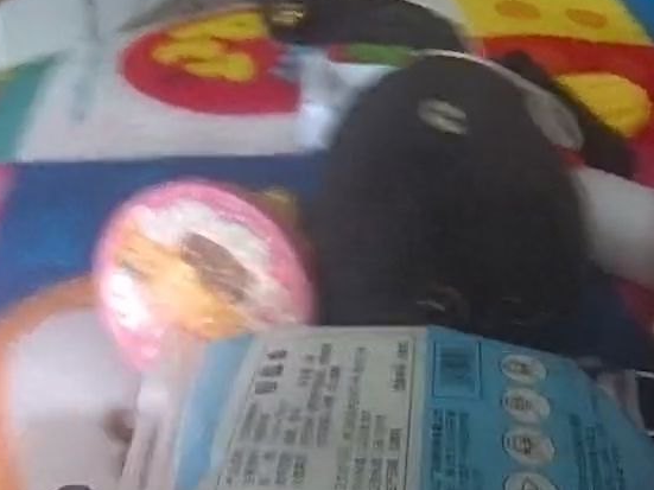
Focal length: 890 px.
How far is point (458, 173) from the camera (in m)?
0.201
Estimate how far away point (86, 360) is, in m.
0.231
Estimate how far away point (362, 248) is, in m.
0.201
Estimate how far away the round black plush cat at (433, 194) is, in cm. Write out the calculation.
True size ≈ 6.2 cm
Edge pixels: (320, 183), (580, 209)
Size in the image = sqrt((580 - 320)^2 + (209 - 183)^2) = 261 px
Distance = focal length * true size / size in the image = 890 * 6.2 / 261 = 21.1 cm
